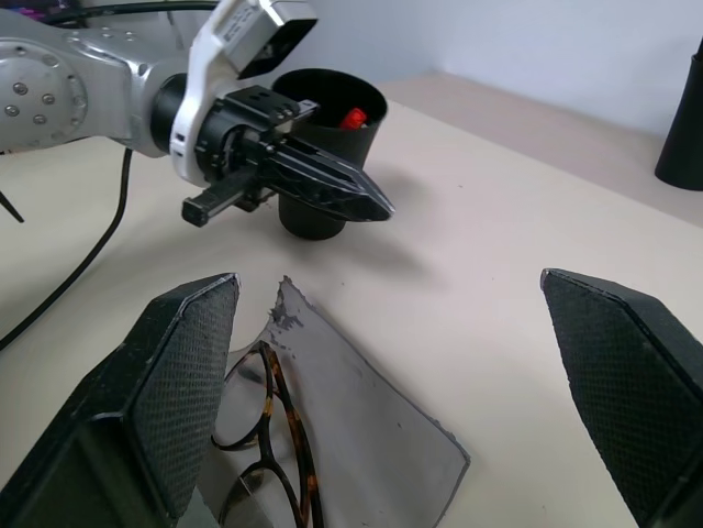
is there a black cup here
yes
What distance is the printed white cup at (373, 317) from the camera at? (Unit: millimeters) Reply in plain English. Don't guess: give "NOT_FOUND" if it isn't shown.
NOT_FOUND
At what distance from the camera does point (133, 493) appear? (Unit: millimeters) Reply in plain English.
The camera sees point (133, 493) at a depth of 60 millimetres.
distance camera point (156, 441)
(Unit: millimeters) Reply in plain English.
The photo places point (156, 441) at a depth of 62 millimetres.
